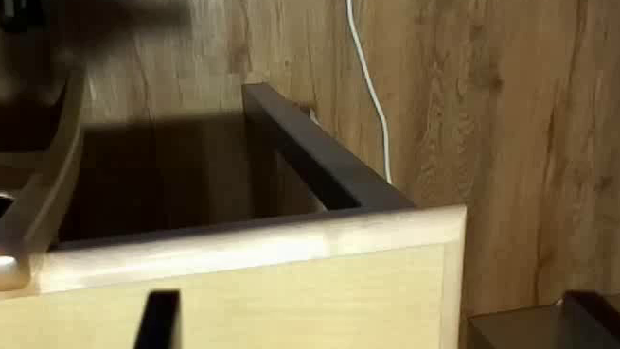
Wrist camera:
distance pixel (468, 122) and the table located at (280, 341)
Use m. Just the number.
1.12

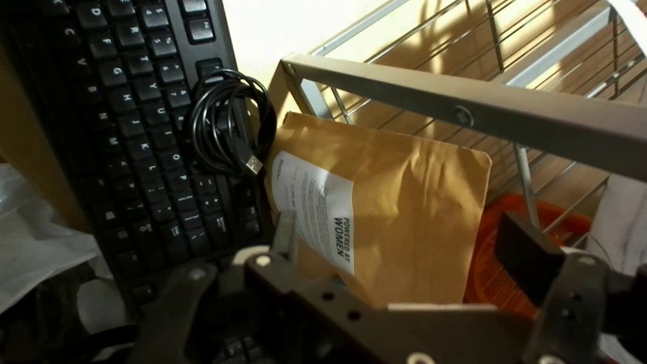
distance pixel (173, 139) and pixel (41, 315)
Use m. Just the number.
0.29

